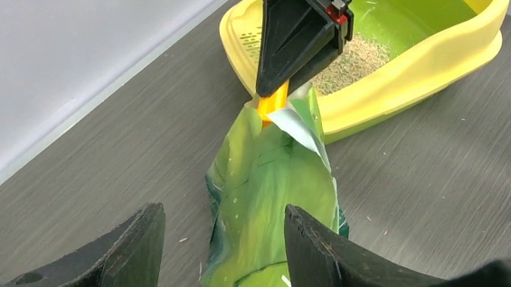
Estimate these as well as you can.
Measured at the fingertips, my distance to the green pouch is 11.7 cm.
